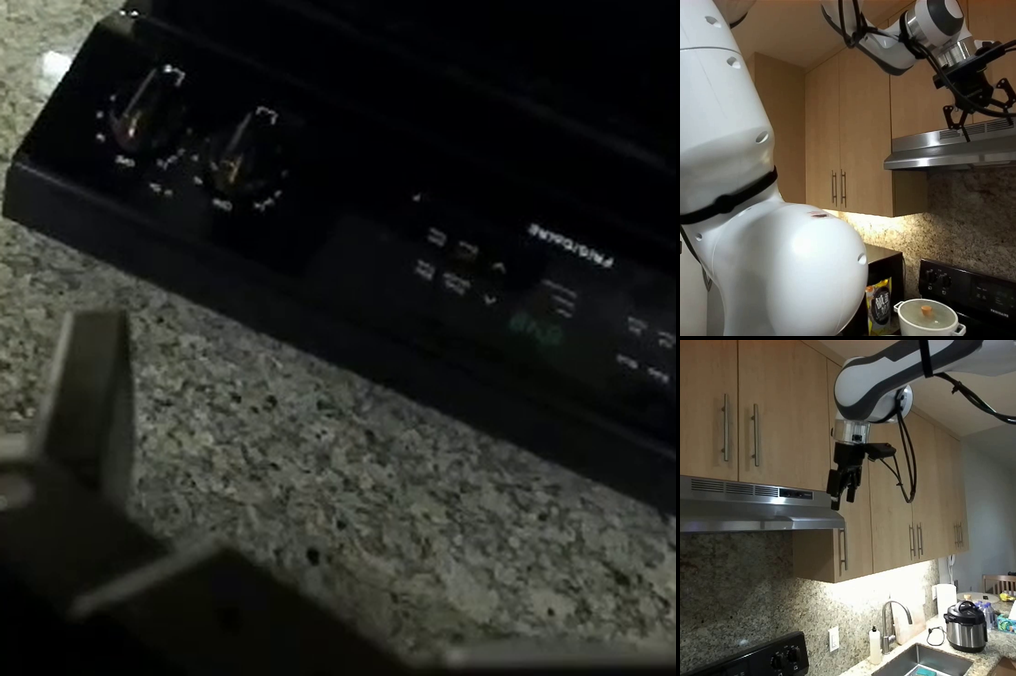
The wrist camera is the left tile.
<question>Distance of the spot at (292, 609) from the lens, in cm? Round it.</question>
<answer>9 cm</answer>
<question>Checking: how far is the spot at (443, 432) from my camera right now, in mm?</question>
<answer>960 mm</answer>
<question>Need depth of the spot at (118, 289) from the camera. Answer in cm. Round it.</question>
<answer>95 cm</answer>
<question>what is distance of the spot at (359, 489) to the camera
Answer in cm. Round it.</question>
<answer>90 cm</answer>
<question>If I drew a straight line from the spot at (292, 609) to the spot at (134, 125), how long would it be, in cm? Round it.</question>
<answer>84 cm</answer>
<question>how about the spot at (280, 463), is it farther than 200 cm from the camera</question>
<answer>nope</answer>
